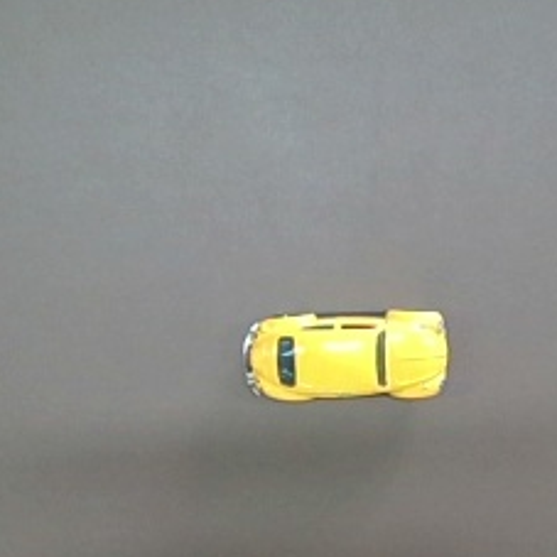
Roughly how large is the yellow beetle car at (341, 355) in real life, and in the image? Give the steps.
Actual size ≈ 10.8 cm
Endpoints: (243, 357), (447, 353)
Size in the image = √((447 - 243)² + (357 - 353)²) = 204 px
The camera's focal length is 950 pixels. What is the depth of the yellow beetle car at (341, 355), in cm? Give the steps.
Depth = focal length · actual size / size in the image = 950 · 10.8 / 204 = 50.3 cm
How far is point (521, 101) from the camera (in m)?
0.51
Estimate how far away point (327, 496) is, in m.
0.54
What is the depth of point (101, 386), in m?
0.53
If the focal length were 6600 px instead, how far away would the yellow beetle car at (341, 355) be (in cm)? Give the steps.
Depth = focal length · actual size / size in the image = 6600 · 10.8 / 204 = 349.4 cm
